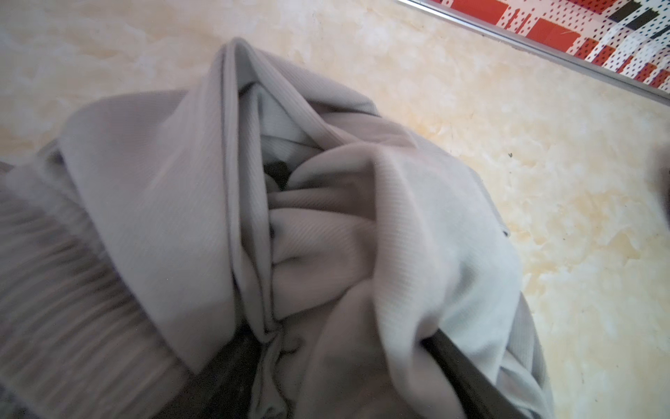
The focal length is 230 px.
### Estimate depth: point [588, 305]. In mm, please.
~201 mm

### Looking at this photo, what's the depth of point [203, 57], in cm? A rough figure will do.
~17 cm

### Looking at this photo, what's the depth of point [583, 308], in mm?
~200 mm

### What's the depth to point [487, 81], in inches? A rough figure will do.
~9 in

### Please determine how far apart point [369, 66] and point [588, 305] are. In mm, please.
~270 mm

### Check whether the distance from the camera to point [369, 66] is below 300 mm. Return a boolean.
true

